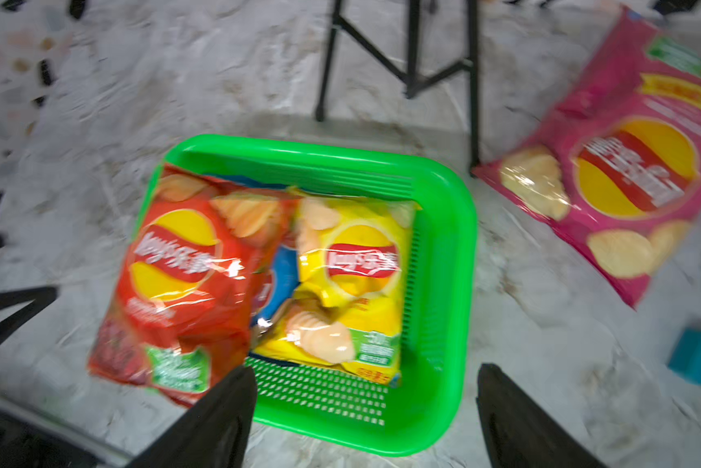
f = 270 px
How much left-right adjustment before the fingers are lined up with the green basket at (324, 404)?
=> Left 4 centimetres.
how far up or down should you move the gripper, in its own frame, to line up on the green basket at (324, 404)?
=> Down 20 centimetres.
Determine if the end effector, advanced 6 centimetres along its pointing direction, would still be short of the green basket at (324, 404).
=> Yes.
